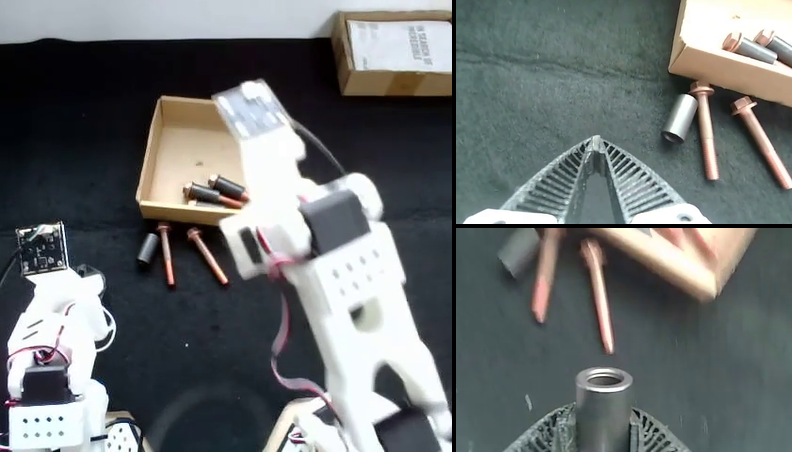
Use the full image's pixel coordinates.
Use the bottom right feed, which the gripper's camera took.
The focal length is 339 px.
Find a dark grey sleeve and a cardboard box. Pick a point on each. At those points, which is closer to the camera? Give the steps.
Dark grey sleeve: pixel (603, 435), depth ≈ 11.7 cm
Cardboard box: pixel (687, 262), depth ≈ 24.0 cm
Compare the depths: 11.7 < 24.0
Closer: dark grey sleeve
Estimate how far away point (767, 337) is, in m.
0.277
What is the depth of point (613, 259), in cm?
28.1
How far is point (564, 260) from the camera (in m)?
0.281
